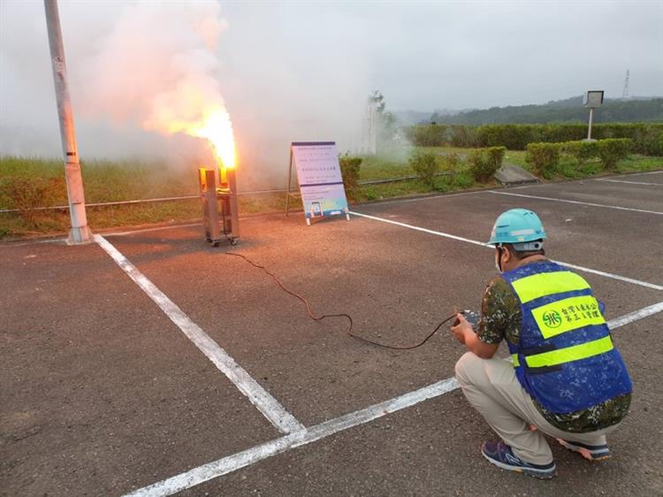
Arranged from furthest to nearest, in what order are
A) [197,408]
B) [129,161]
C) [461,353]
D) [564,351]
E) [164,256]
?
1. [129,161]
2. [164,256]
3. [461,353]
4. [197,408]
5. [564,351]

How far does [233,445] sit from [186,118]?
6275mm

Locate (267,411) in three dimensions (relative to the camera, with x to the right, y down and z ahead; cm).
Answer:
(-42, 107, 307)

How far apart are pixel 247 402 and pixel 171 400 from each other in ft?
1.74

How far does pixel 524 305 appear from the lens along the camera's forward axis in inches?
91.5

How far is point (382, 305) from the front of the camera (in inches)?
190

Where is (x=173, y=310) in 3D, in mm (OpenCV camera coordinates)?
(-1575, 622, 4676)

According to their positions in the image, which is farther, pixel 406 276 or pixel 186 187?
pixel 186 187

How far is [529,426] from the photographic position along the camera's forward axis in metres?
2.57

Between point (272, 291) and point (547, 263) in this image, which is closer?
point (547, 263)

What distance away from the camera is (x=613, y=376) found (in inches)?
89.8

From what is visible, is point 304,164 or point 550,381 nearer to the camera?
point 550,381

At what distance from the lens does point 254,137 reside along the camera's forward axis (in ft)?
46.9

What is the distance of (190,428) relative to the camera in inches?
114

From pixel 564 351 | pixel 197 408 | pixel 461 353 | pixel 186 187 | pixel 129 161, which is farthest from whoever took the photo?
pixel 129 161

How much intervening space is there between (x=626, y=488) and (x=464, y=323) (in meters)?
1.14

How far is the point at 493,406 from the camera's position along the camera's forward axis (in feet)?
8.48

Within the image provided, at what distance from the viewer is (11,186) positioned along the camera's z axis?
750cm

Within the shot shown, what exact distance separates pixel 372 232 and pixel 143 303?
165 inches

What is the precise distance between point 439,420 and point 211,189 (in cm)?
490

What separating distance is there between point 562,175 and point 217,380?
14.5m

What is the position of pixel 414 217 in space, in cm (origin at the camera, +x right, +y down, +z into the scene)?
(162, -62, 920)

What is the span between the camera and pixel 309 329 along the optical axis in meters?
4.28
